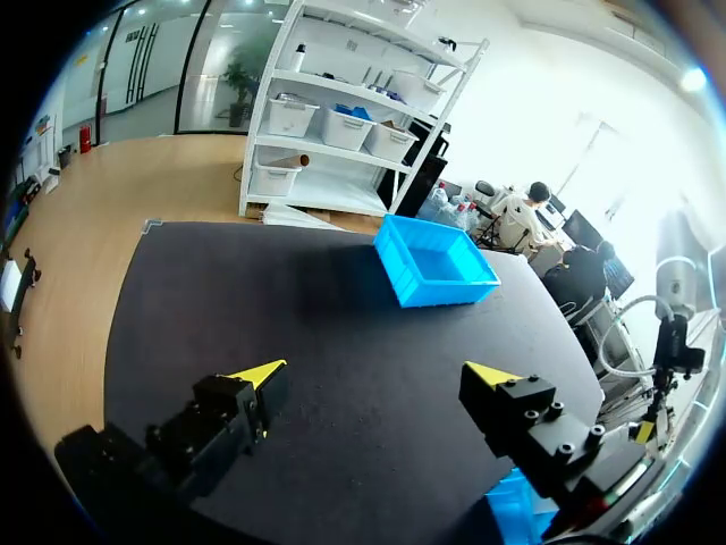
**Question:** Please tell me the depth of the surface at (422, 357) as seen from the camera. [metres]
**Answer:** 0.347 m.

**Question:** Tell me the distance from the viewpoint to the surface at (382, 207). [metres]
**Answer:** 1.793 m.

**Question:** Identify the one closer to the camera: the surface at (548, 209) or the surface at (281, 81).
**Answer:** The surface at (281, 81).

**Question:** Is the surface at (513, 191) nearer to the camera than the surface at (440, 240), or the other way round?
**Answer:** The surface at (440, 240).

